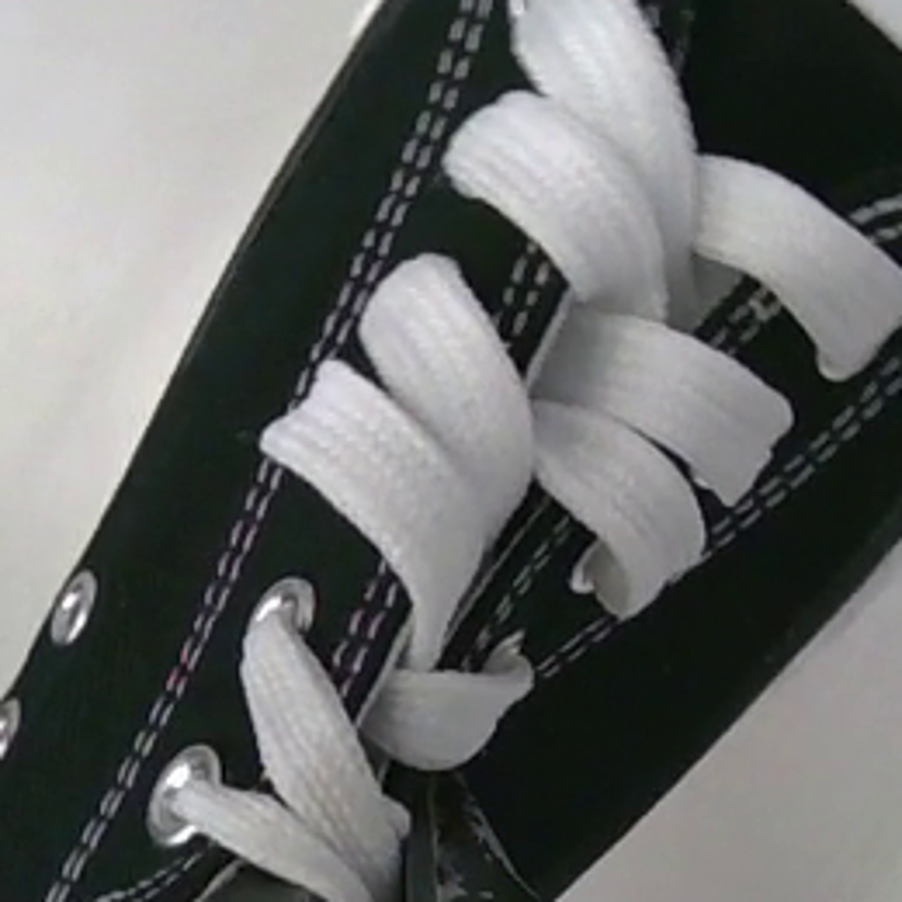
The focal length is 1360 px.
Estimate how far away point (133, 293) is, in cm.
40.6
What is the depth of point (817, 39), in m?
0.126
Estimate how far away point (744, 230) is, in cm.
12.5
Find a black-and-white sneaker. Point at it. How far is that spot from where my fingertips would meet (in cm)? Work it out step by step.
Where the fingertips would meet: at (381, 789), depth ≈ 14.9 cm
Black-and-white sneaker: at (730, 175), depth ≈ 12.4 cm
Ahead = object depth − fingertip depth = 12.4 − 14.9 = -2.5 cm
Right of the fingertips ≈ 3.3 cm
Down from the fingertips ≈ -6.0 cm
Total distance = √(ahead² + right² + down²) = √((-2.5)² + 3.3² + (-6.0)²) = 7.3 cm
